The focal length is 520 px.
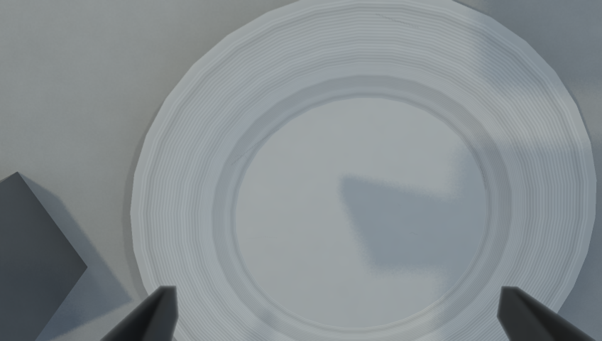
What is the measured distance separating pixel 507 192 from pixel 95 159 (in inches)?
6.61

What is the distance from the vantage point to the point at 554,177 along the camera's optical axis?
20.7 cm

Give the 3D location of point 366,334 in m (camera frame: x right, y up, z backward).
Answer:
(0.030, -0.074, -0.237)

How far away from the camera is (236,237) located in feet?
0.724

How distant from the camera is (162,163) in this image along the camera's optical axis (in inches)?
7.83

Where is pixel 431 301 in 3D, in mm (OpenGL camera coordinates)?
(58, -58, -234)

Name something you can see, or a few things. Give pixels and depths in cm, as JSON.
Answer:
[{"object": "plate", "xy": [363, 178], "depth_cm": 21.4}]

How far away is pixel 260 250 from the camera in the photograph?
22.3cm

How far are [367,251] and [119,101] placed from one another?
118mm

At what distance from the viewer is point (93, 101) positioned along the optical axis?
8.06 inches

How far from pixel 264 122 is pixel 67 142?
8.0 cm

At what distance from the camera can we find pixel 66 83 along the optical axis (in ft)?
0.663

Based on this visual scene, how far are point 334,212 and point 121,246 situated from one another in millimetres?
92

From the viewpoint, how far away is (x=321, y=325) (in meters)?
0.236

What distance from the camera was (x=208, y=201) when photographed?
0.210 metres

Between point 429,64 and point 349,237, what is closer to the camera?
point 429,64

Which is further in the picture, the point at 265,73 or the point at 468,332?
the point at 468,332

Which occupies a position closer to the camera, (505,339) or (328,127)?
(328,127)
